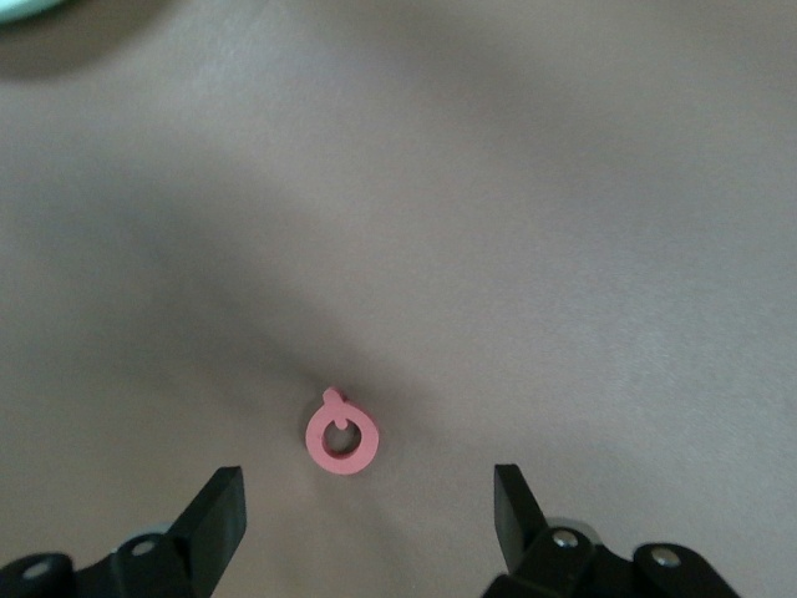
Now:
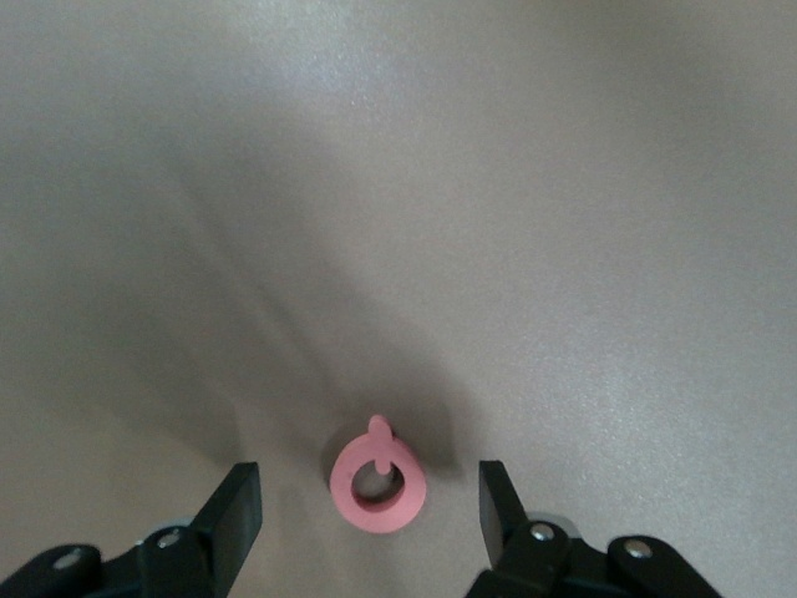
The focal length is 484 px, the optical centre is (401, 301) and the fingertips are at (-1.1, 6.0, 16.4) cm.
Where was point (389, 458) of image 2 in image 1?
[345, 416]
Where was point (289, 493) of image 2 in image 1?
[266, 452]
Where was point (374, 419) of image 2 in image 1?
[327, 390]
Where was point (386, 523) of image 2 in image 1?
[352, 466]
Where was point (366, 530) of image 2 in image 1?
[337, 473]
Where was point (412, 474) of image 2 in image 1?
[366, 425]
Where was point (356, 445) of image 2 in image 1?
[319, 412]
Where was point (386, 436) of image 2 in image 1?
[338, 401]
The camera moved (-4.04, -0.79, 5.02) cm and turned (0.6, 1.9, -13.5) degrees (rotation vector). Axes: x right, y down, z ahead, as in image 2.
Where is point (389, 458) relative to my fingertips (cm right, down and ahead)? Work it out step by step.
In image 1: (345, 416)
Lens distortion: small
With the camera's turn undone = (345, 416) rotated by (-0.6, -1.9, 13.5) degrees = (303, 404)
Disparity in x = 303 - 389 = -86 px
Pixels from centre = 303 - 401 = -98 px
Depth = (focal length * move right - pixels from centre * move ahead) / disparity = (484 * (-4.04) - (-98) * 5.02) / (-86) = (-1955.36 - (-491.96)) / (-86) = -1463.4 / (-86) = 17.0 cm
Right of the camera = (x - centre x) * depth / focal length = (389 - 401) * 17.0 / 484 = -0.4 cm
Down from the camera = (y - centre y) * depth / focal length = (458 - 301) * 17.0 / 484 = 5.5 cm
From the fingertips = (right, down, depth) - fingertips = (-0.4, 5.5, 17.0) - (-1.1, 6.0, 16.4) = (0.7, -0.5, 0.6) cm
Between the fingers? maybe
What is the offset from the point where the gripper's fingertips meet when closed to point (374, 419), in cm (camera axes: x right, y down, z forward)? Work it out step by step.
In image 1: (327, 390)
Lens distortion: small
With the camera's turn undone = (327, 390) rotated by (-0.6, -1.9, 13.5) degrees = (291, 374)
Disparity in x = 291 - 374 = -83 px
Pixels from centre = 291 - 401 = -110 px
Depth = (focal length * move right - pixels from centre * move ahead) / disparity = (484 * (-4.04) - (-110) * 5.02) / (-83) = (-1955.36 - (-552.2)) / (-83) = -1403.16 / (-83) = 16.9 cm
Right of the camera = (x - centre x) * depth / focal length = (374 - 401) * 16.9 / 484 = -0.9 cm
Down from the camera = (y - centre y) * depth / focal length = (419 - 301) * 16.9 / 484 = 4.1 cm
From the fingertips = (right, down, depth) - fingertips = (-0.9, 4.1, 16.9) - (-1.1, 6.0, 16.4) = (0.2, -1.9, 0.5) cm
Between the fingers? maybe
